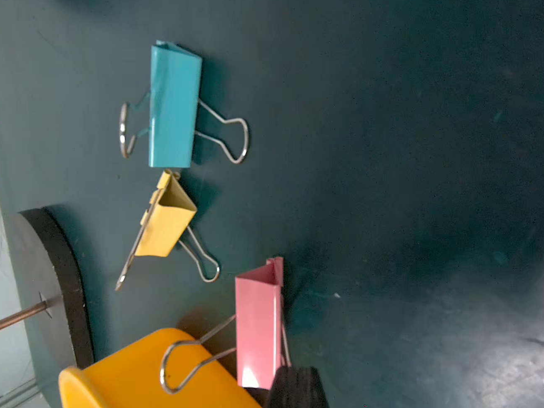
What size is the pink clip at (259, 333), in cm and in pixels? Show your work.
Physical size ≈ 5.1 cm
Endpoints: (259, 267), (259, 387)
Size in the image = 387 − 267 = 120 px
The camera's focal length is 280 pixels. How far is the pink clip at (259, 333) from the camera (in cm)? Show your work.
Depth = focal length × physical size / size in the image = 280 × 5.1 / 120 = 11.9 cm
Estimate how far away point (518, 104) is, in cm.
7.6
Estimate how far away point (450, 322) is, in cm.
10.1
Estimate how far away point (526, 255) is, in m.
0.083
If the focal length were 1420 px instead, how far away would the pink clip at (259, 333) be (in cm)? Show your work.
Depth = focal length × physical size / size in the image = 1420 × 5.1 / 120 = 60.3 cm
